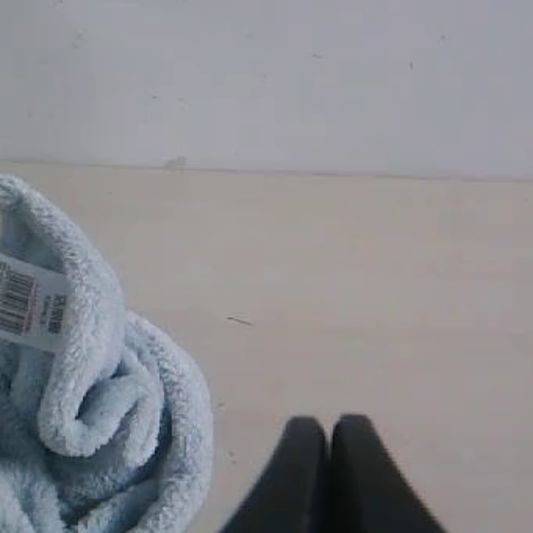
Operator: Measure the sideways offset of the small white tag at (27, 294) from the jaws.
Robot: 9.5cm left.
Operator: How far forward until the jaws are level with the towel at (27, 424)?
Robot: 13.6cm.
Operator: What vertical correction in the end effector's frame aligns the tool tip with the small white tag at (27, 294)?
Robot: 2.1cm down.
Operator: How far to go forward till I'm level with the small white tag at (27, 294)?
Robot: 12.5cm.
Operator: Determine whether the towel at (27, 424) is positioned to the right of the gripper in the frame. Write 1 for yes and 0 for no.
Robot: 0
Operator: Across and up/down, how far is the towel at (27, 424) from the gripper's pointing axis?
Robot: 10.6cm left / 7.4cm down.
